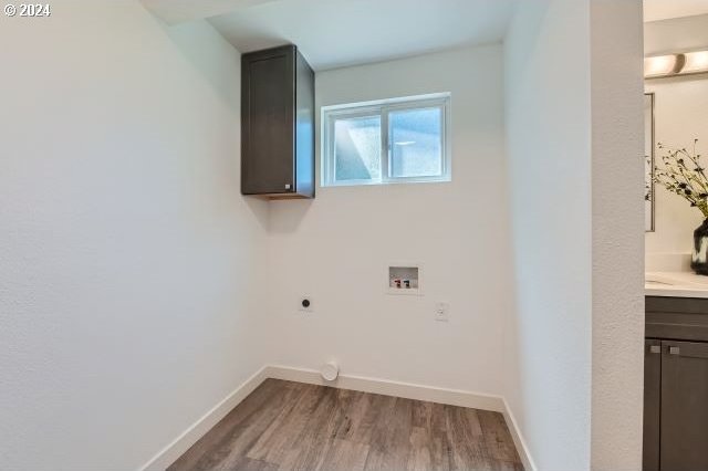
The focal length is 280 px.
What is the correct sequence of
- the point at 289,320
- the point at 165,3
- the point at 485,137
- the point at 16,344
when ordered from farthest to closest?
the point at 289,320
the point at 485,137
the point at 165,3
the point at 16,344

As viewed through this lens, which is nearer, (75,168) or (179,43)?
(75,168)

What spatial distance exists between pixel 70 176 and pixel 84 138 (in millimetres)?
165

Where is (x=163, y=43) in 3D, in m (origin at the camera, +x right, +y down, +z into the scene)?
(-0.98, -0.99, 1.46)

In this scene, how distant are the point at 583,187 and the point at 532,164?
55cm

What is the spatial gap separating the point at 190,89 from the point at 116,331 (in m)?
1.33

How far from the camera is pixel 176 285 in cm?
154

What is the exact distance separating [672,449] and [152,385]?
229cm

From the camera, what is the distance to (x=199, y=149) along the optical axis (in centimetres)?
171

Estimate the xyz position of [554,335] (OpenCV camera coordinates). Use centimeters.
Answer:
(76, 38, 108)

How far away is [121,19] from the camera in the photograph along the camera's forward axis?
1.26 meters

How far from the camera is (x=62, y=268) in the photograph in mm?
1057

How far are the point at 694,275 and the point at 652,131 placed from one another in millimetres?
807

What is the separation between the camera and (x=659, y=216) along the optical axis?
1.59 m

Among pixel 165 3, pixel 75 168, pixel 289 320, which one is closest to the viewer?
pixel 75 168

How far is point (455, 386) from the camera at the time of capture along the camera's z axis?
198 cm

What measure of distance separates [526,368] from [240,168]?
85.3 inches

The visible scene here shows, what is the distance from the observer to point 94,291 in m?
1.16

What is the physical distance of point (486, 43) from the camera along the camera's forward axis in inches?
76.1

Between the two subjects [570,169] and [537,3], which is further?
[537,3]

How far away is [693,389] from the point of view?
1.14 metres

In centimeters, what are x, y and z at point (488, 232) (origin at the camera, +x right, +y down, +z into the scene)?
(91, -2, 194)

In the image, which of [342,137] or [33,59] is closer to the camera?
[33,59]
